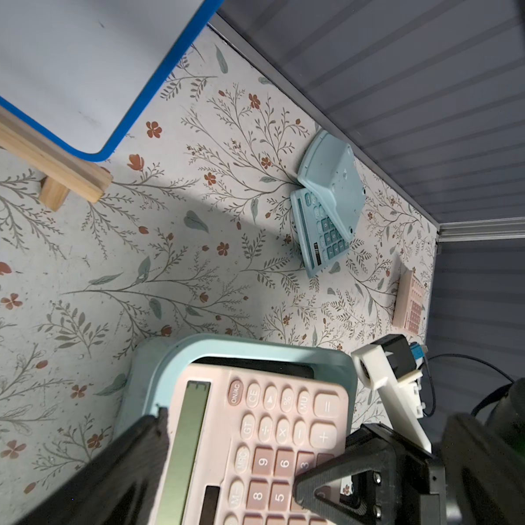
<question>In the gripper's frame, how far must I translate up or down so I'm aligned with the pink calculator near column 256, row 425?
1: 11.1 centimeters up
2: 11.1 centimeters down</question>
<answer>2: 11.1 centimeters down</answer>
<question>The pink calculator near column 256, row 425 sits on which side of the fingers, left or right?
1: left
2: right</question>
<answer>1: left</answer>
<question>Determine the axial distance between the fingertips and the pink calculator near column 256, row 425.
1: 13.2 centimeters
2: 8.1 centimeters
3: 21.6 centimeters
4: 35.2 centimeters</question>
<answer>2: 8.1 centimeters</answer>
